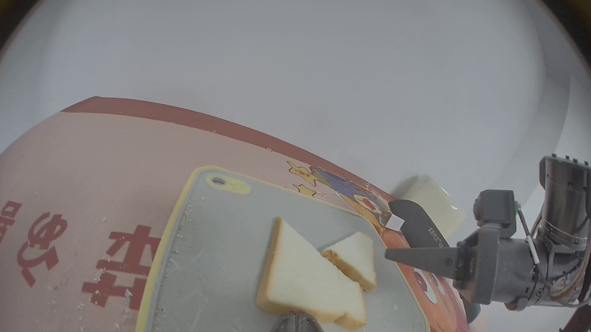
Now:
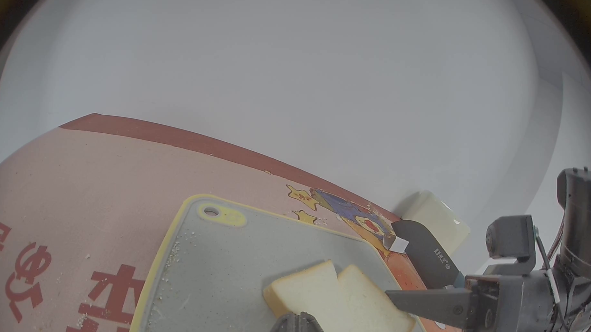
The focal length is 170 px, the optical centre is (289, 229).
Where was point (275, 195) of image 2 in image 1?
[277, 170]
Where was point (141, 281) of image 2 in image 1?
[157, 238]
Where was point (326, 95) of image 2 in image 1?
[327, 77]
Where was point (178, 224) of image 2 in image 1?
[189, 191]
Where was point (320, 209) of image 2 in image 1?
[319, 185]
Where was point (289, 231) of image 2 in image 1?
[290, 201]
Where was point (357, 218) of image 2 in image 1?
[355, 196]
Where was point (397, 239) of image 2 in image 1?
[393, 217]
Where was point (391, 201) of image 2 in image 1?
[390, 183]
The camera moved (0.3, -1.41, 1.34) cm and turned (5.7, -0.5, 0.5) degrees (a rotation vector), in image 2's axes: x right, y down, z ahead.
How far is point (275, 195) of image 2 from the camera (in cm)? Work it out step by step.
In image 1: (277, 170)
Lens distortion: small
With the camera's turn undone = (277, 170) rotated by (-5.7, 0.5, -0.5) degrees = (278, 188)
Parallax in y = 188 - 195 = -7 px, too small to triangulate
Depth by eye ≈ 22.9 cm
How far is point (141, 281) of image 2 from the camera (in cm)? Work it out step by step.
In image 1: (157, 238)
Lens distortion: too large to triangulate
Depth by eye ≈ 7.5 cm
